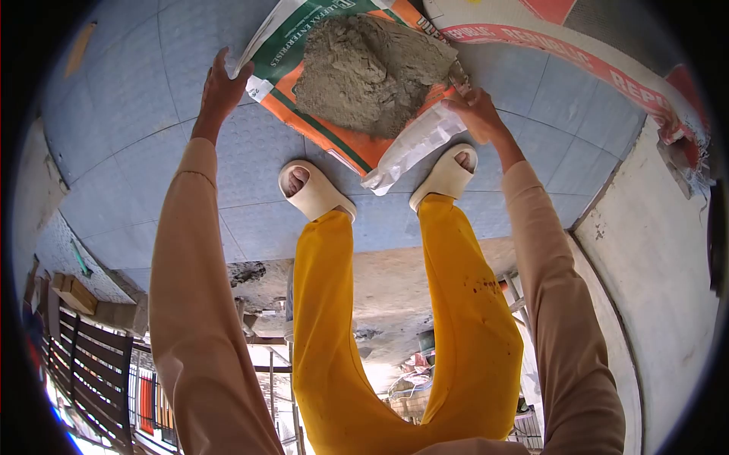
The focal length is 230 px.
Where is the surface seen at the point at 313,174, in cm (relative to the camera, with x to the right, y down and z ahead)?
(-13.1, -15.1, 52.9)

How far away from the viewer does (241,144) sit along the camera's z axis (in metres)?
0.44

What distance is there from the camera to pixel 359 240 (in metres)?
0.83

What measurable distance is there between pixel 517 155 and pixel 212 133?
1.468 ft

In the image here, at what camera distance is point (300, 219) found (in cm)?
71.2

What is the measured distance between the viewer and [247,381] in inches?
6.56

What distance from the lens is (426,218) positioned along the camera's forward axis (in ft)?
1.93

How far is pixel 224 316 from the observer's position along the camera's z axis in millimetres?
171

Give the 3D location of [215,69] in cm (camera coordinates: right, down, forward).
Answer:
(-22.1, -24.3, 21.3)

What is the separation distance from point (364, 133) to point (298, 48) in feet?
0.76

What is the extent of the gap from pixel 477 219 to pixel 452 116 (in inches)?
20.55

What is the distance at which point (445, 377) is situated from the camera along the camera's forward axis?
406mm

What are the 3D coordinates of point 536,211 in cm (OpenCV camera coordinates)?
(23.3, -3.8, 26.2)

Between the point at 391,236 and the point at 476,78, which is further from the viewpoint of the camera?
the point at 391,236

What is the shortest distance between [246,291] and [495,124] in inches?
52.26

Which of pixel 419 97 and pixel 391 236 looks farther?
pixel 391 236

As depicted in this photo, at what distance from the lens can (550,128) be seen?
51.1 cm

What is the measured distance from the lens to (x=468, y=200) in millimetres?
745

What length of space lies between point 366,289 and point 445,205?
923 millimetres

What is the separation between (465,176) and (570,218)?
108.1 cm
